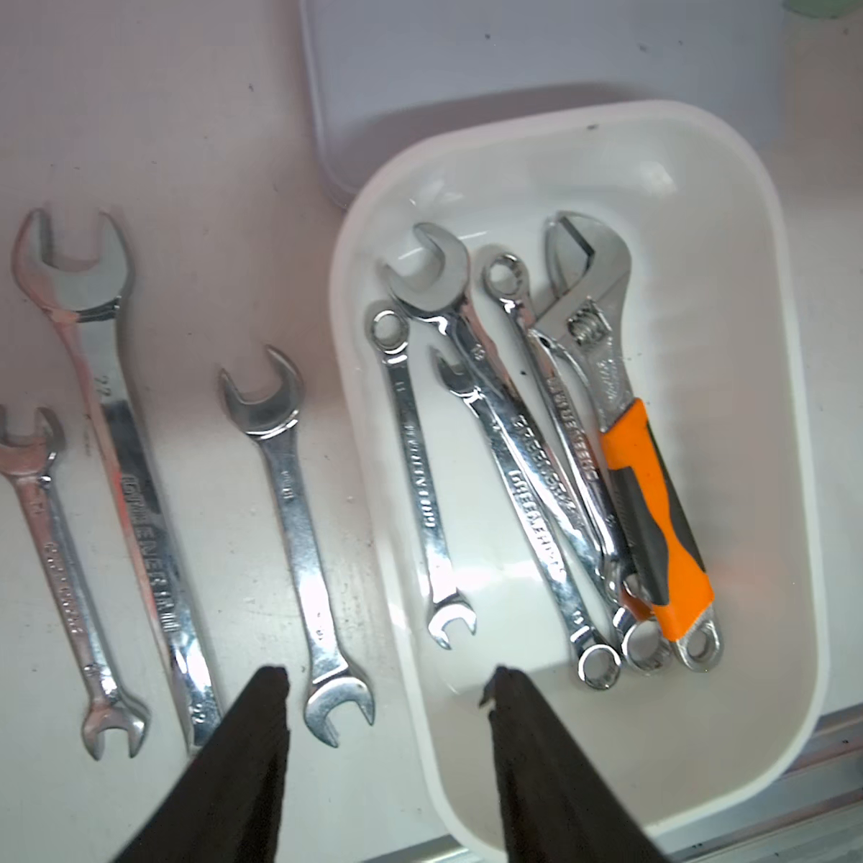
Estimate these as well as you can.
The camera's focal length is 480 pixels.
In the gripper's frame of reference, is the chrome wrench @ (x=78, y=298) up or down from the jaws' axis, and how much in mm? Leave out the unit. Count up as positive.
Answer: 43
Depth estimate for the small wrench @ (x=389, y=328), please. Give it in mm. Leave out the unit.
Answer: 218
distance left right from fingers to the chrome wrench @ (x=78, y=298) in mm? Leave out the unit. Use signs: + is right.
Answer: -126
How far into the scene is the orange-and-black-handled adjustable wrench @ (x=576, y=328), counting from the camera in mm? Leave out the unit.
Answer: 220
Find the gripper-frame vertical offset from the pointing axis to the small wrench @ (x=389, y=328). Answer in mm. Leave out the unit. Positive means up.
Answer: 26
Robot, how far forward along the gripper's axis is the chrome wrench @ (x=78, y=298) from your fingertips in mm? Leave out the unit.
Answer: 135
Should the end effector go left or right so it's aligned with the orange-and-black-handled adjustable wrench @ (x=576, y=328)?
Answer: right
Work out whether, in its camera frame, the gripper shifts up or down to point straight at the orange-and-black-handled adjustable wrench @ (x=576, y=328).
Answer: up
